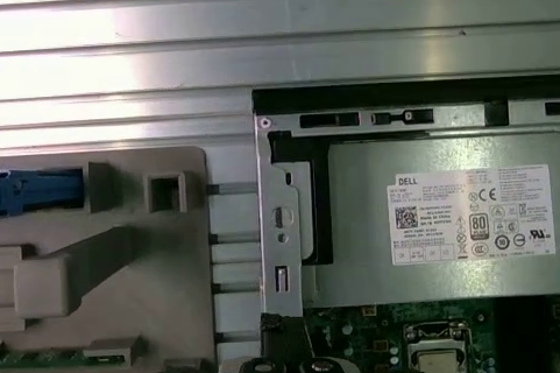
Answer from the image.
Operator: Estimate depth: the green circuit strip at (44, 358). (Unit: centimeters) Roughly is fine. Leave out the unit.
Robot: 35
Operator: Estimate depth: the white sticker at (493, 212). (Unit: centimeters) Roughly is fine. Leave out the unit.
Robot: 21
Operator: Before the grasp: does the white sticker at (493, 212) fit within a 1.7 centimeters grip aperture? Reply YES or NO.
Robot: NO
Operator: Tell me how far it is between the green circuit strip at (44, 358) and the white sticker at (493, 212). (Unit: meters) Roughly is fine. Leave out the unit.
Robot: 0.33
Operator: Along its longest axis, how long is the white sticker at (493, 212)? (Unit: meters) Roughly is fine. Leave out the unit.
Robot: 0.08
